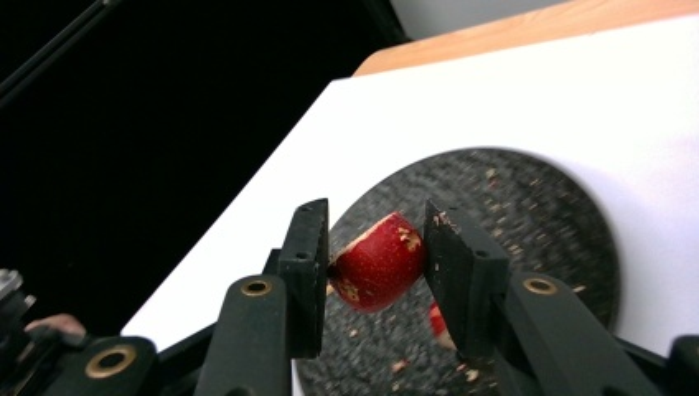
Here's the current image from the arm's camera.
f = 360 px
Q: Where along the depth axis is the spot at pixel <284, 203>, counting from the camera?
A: Approximately 44.7 centimeters.
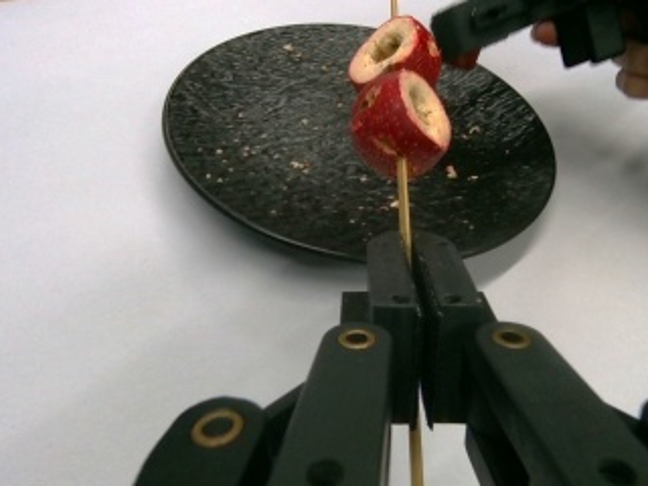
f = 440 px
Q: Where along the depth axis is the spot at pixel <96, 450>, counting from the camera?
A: Approximately 14.4 centimeters.
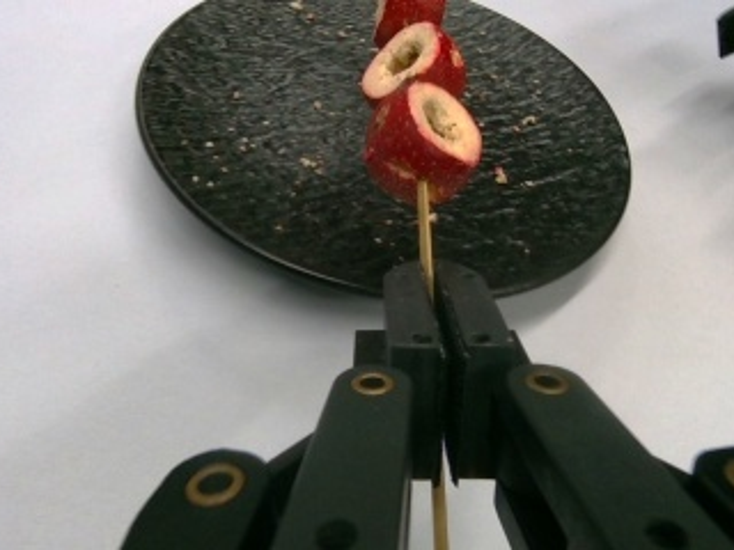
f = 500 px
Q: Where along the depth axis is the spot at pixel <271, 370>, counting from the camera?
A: Approximately 15.8 centimeters.
